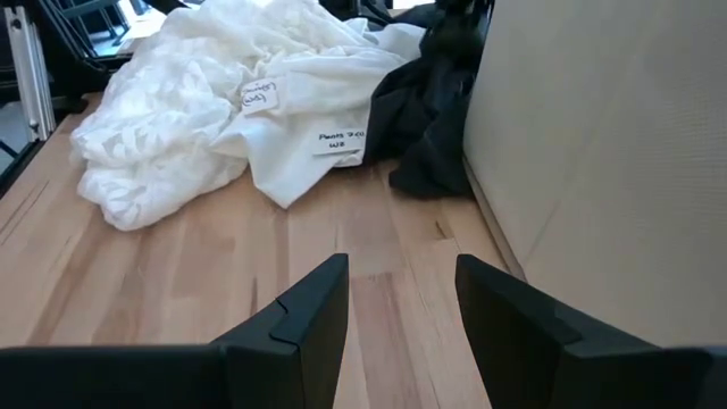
> In this image, is pixel (521, 377) over 0.04 m away from the camera?
A. Yes
B. No
A
> Tell me if pixel (253, 334) is beyond 0.08 m from the camera.
A. Yes
B. No
B
> Work out how far pixel (131, 92) is from the camera's viewpoint.
A. 0.225 m
B. 0.100 m
C. 0.150 m
D. 0.336 m
D
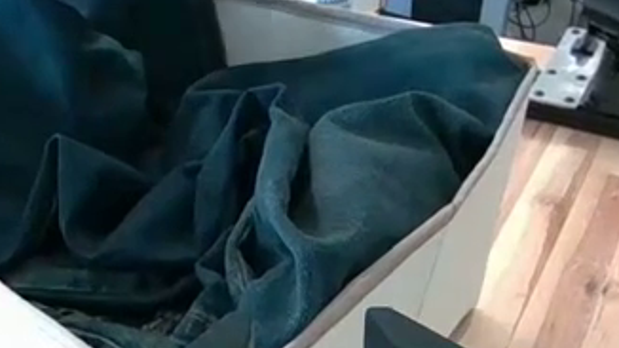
> In this image, is pixel (568, 90) over 2 m away from the camera?
A. No
B. Yes
A
> Tell me if pixel (612, 276) is beyond 1 m from the camera.
A. Yes
B. No
B
> Work out how far pixel (570, 208) is from the camera's viewpoint.
A. 0.573 m
B. 0.406 m
C. 0.810 m
A
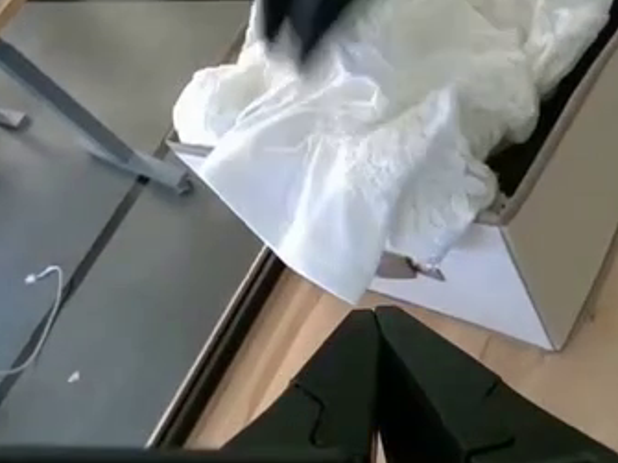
> In this image, is pixel (24, 377) over 3 m away from the camera?
A. Yes
B. No
B
> Tell me if pixel (327, 308) is beyond 1 m from the camera.
A. Yes
B. No
B
> Work out how far pixel (78, 259) is from the camera's viewpoint.
A. 2.099 m
B. 3.976 m
A
